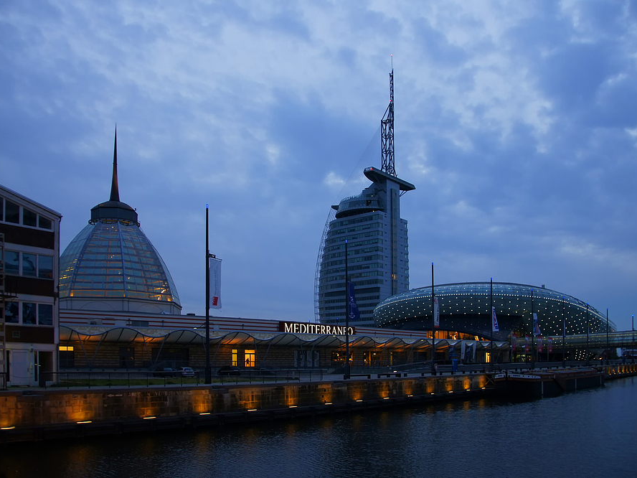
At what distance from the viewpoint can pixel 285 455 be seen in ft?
123

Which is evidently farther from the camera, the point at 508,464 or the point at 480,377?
the point at 480,377

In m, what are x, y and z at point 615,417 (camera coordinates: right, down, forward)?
(26.45, 15.90, 57.18)

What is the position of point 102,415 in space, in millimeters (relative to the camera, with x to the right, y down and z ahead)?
(-13447, 11033, 39892)

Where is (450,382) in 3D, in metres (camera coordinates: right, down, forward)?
(15.04, 16.35, 73.17)

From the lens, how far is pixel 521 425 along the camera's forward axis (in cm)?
5149

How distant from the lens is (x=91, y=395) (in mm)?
39765

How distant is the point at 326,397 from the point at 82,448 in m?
23.4

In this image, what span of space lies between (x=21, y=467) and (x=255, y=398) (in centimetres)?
1986

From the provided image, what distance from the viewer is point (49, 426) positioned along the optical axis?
3713 cm

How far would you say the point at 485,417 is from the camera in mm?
57112

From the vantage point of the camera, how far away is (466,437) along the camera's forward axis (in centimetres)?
4522

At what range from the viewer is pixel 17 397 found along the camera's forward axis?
120ft

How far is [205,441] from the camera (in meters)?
40.1

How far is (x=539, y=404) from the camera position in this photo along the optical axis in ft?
230

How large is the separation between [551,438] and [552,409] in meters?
20.8

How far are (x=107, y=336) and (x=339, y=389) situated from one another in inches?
1348

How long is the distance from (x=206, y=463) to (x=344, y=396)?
77.6 ft

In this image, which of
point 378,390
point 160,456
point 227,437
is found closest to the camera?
point 160,456

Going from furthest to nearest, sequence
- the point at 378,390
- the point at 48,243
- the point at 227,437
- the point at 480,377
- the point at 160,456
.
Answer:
the point at 480,377, the point at 378,390, the point at 48,243, the point at 227,437, the point at 160,456

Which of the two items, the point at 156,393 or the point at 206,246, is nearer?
the point at 156,393

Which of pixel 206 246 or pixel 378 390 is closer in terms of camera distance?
pixel 206 246

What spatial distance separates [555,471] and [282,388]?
22936 millimetres
